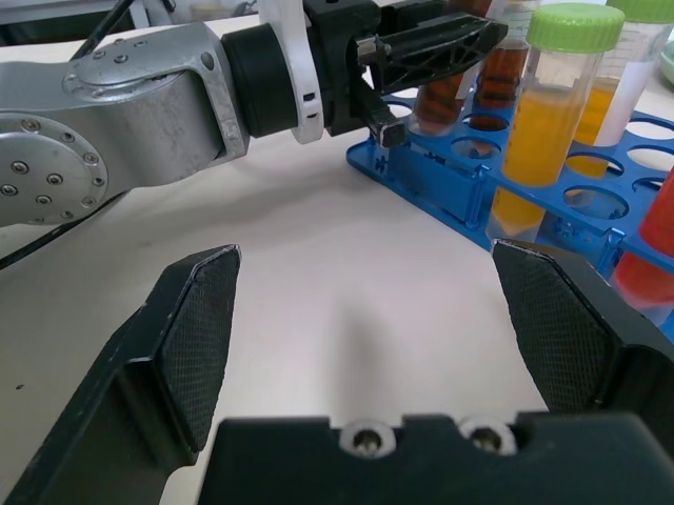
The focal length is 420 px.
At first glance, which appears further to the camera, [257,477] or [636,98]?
[636,98]

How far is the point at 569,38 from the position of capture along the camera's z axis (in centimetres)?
16.0

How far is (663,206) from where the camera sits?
16.1 cm

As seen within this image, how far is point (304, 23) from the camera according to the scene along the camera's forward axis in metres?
0.176

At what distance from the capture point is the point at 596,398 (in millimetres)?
66

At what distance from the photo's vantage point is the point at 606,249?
0.593 ft

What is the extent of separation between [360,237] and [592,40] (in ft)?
0.465

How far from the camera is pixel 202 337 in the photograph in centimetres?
7.7

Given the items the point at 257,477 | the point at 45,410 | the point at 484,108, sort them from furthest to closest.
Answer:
the point at 484,108 → the point at 45,410 → the point at 257,477

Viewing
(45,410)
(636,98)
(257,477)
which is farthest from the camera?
(636,98)

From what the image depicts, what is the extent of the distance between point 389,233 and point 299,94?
100mm

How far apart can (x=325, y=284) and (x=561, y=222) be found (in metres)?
0.123

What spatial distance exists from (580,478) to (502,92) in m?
0.277

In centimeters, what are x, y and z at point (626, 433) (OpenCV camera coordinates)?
(3.4, 2.1, 4.7)

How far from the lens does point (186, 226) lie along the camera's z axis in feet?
0.840

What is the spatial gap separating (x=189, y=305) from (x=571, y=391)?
0.068 metres

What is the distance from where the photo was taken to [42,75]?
166mm

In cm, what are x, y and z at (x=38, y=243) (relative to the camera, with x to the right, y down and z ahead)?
(-17.4, -0.5, 24.5)

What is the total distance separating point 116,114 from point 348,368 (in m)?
0.138

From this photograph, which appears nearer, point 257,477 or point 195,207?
point 257,477

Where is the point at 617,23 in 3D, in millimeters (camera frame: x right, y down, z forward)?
(110, -87, 158)

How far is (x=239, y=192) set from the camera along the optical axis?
28.6cm

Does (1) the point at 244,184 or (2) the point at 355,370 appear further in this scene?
(1) the point at 244,184
